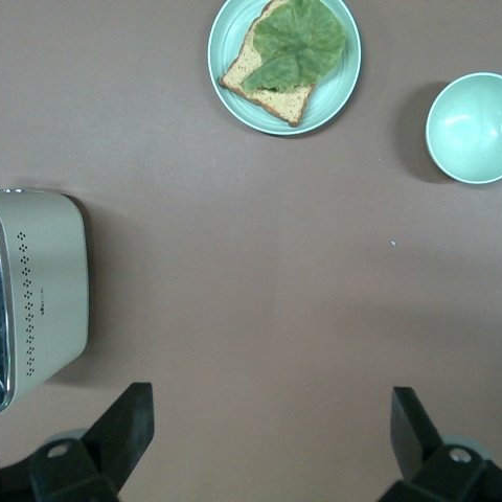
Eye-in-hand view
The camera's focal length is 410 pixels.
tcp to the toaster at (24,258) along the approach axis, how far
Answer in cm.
roughly 28.4 cm
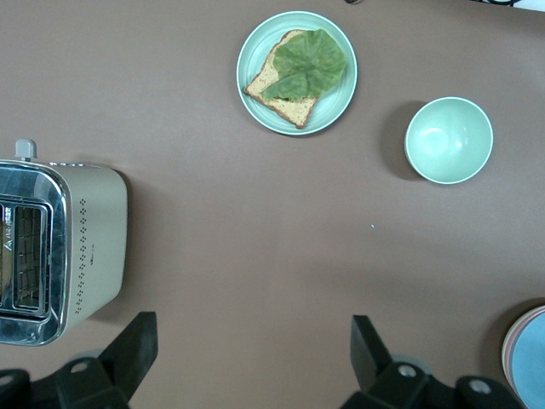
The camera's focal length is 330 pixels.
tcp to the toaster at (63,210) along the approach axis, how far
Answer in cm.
roughly 26.7 cm
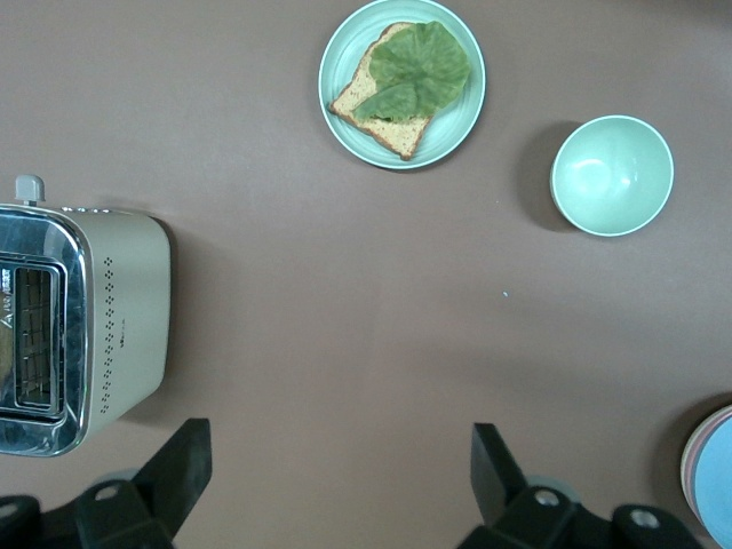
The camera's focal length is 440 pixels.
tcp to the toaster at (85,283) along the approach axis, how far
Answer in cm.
roughly 26.0 cm
